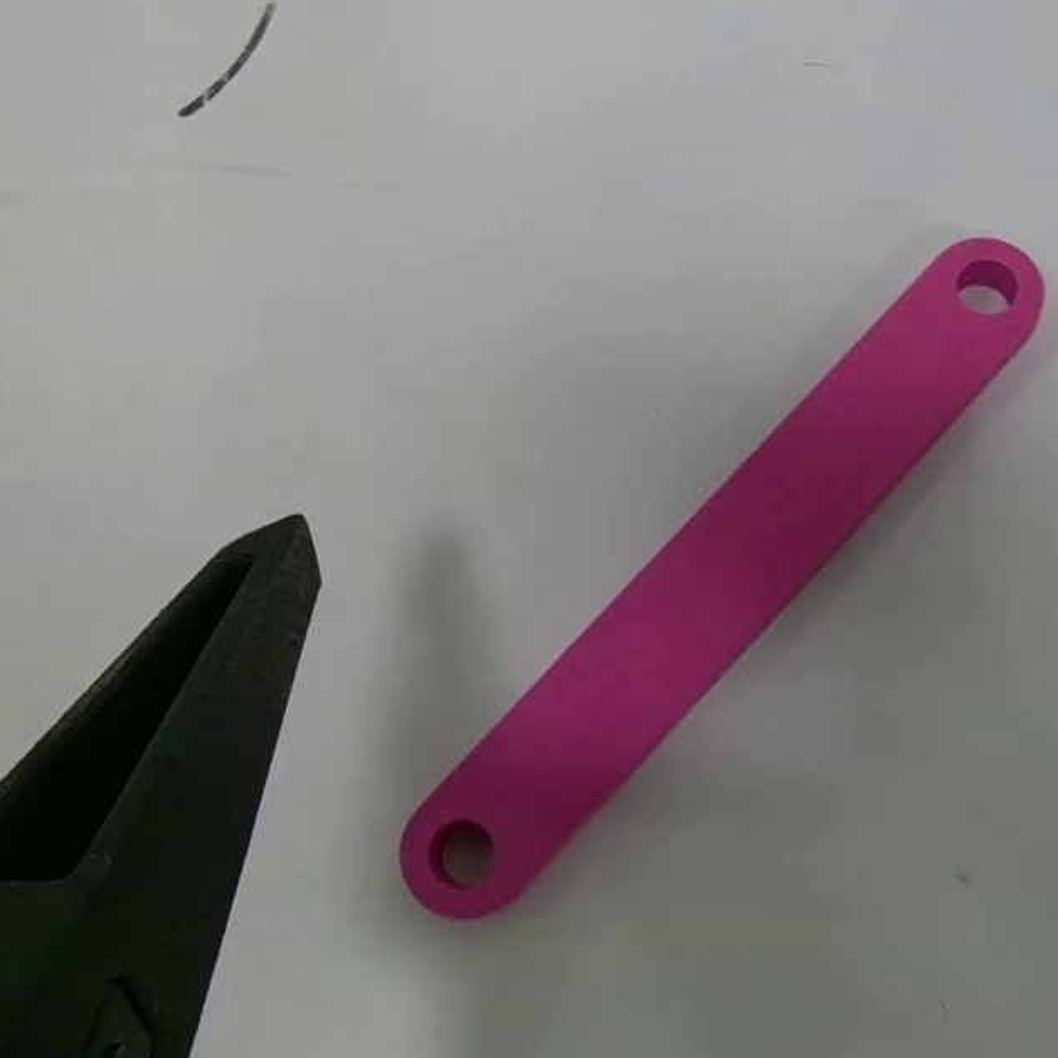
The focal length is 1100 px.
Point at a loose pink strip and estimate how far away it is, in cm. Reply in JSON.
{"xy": [724, 576], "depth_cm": 15.1}
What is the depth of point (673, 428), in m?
0.168
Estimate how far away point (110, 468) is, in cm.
17.2
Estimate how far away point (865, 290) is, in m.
0.171
